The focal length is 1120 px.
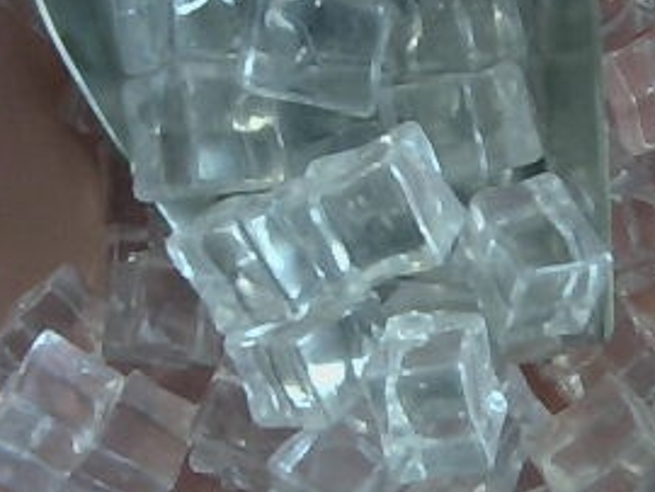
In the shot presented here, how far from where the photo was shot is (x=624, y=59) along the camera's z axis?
242 millimetres

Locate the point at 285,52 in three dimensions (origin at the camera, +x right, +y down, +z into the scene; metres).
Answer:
(-0.008, -0.035, 0.201)

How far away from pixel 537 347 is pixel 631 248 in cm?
4.4

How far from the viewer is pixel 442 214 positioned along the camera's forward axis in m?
0.203

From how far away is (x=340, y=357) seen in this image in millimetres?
216

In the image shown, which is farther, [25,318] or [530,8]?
[25,318]

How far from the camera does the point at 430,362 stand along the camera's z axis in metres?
0.208

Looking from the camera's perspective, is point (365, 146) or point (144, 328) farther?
point (144, 328)

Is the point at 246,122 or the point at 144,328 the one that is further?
the point at 144,328

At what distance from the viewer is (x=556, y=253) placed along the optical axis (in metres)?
0.204

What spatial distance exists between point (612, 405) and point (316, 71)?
0.089 metres

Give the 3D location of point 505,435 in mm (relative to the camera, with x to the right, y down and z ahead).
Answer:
(36, 38, 225)

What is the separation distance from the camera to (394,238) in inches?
7.91

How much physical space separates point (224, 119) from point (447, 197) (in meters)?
0.044

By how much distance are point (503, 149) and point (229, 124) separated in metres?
0.051

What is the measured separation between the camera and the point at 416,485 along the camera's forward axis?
223 mm

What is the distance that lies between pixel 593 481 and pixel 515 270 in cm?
5.1

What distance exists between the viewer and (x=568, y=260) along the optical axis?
203 mm

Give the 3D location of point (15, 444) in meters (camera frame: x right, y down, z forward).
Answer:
(-0.062, 0.040, 0.235)

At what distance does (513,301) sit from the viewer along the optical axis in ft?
0.673
